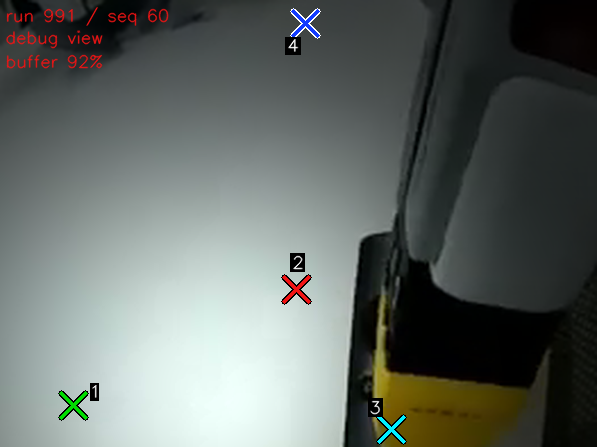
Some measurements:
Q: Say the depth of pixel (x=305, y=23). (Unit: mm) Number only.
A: 431
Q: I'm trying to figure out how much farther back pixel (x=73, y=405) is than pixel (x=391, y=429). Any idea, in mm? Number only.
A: 83
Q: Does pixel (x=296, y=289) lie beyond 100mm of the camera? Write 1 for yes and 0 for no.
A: 1
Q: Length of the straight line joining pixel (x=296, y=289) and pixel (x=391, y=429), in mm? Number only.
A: 103
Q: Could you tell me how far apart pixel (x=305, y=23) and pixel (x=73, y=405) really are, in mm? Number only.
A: 376
